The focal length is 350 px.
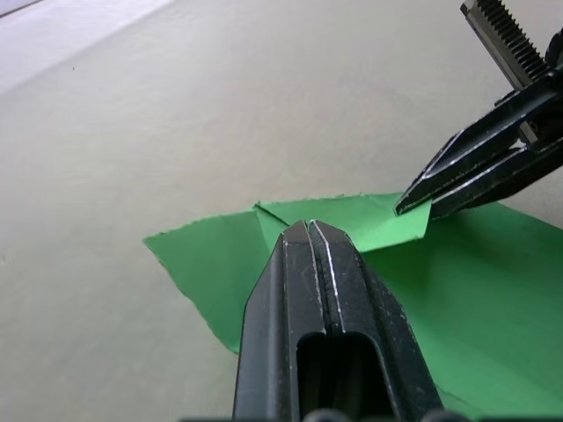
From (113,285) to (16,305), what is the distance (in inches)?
1.15

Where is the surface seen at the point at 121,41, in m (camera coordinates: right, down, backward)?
(-0.097, -0.102, -0.207)

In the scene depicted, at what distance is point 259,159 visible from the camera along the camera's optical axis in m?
0.17

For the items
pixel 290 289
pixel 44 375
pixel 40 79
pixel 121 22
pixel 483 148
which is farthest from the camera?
pixel 121 22

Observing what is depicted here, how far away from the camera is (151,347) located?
110mm

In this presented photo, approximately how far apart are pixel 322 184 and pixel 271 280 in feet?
0.32

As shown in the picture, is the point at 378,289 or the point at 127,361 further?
the point at 127,361

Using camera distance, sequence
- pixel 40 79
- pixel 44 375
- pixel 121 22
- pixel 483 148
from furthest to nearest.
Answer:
pixel 121 22 → pixel 40 79 → pixel 483 148 → pixel 44 375

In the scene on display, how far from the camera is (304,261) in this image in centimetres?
6.8

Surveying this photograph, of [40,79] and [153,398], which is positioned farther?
[40,79]

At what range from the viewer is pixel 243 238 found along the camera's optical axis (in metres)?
0.11

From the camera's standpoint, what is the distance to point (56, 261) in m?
0.12

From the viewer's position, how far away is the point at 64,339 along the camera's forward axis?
0.353 feet

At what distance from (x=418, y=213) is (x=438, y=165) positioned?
0.02 m

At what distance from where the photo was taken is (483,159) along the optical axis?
12.9 centimetres

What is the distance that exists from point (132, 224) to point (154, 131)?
0.06 meters

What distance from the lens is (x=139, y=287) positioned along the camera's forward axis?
120 mm

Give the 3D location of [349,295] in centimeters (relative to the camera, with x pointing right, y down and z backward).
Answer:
(1.2, 1.5, -6.2)

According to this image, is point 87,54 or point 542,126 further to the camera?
point 87,54

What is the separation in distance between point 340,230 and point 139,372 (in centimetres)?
7.8

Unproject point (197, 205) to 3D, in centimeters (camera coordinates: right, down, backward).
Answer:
(-3.5, -0.2, -14.6)

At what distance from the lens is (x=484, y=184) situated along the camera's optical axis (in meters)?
0.13

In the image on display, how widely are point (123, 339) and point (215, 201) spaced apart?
63mm
